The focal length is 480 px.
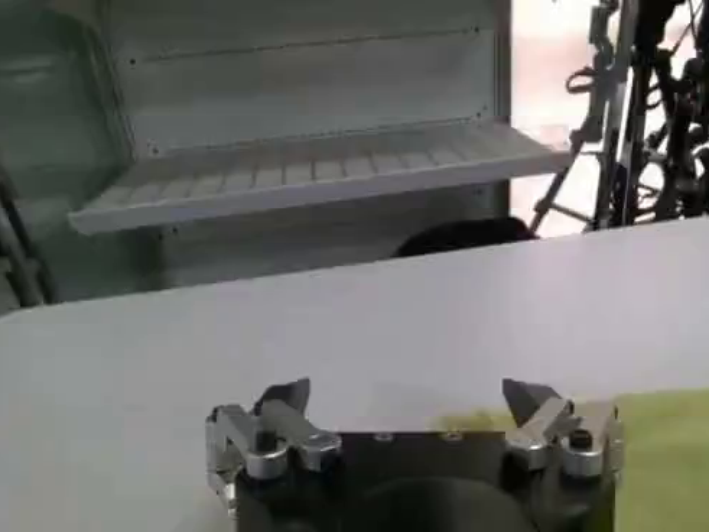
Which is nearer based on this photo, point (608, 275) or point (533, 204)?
point (608, 275)

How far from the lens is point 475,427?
0.23 metres

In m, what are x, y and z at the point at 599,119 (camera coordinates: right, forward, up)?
(0.588, 1.108, 0.351)

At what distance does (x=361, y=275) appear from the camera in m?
0.39

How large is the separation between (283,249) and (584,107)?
0.86 m

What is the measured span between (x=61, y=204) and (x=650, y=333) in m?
0.89

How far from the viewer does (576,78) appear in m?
1.16

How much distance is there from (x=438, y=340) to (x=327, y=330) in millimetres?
76

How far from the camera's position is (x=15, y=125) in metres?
0.74

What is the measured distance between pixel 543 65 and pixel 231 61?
2.469ft

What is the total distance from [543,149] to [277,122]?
0.60 metres

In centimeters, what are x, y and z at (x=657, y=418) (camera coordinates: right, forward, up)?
(14.9, 22.3, -7.5)

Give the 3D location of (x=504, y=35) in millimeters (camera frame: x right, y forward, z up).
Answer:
(357, 1113, 546)

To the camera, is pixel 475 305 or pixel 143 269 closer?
pixel 475 305

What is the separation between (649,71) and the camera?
0.96 metres

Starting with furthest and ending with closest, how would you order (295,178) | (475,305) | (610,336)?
(295,178) > (475,305) > (610,336)

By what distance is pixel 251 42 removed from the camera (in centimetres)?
106.6

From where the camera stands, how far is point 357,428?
0.24m

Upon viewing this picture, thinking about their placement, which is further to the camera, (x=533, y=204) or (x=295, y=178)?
(x=533, y=204)

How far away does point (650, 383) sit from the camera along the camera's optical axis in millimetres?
245

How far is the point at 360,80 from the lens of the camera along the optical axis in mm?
1123

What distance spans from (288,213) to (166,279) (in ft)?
1.15

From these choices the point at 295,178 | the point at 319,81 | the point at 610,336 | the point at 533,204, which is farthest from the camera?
the point at 533,204
